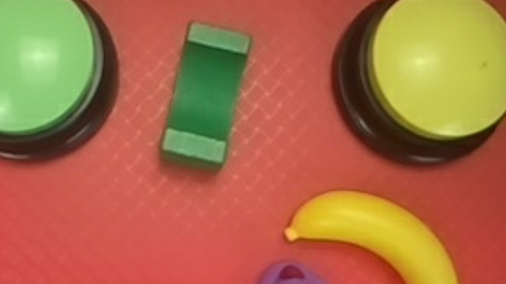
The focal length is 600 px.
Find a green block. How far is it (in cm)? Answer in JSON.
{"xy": [208, 95], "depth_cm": 28.6}
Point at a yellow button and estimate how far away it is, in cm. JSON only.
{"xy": [445, 62], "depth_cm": 26.3}
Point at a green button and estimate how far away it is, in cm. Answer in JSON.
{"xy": [17, 59], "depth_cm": 26.4}
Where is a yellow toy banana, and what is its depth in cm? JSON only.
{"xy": [386, 246], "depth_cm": 27.3}
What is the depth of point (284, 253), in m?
0.29
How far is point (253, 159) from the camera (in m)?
0.30
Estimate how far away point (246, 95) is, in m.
0.30
